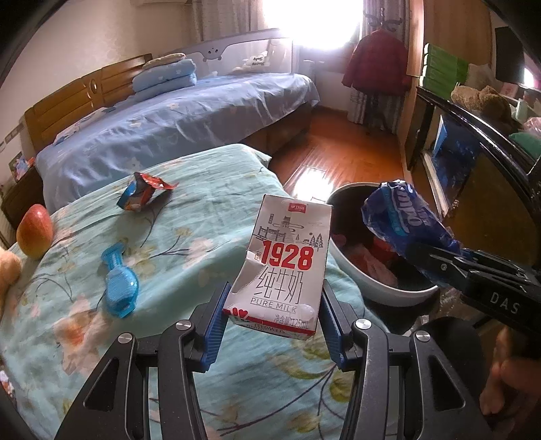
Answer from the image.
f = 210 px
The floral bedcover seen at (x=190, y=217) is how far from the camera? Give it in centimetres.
23.3cm.
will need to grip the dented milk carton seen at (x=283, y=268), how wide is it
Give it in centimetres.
4.2cm.
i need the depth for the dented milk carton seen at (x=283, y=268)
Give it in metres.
0.110m.
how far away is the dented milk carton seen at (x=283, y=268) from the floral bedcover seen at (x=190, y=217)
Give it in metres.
0.165m.
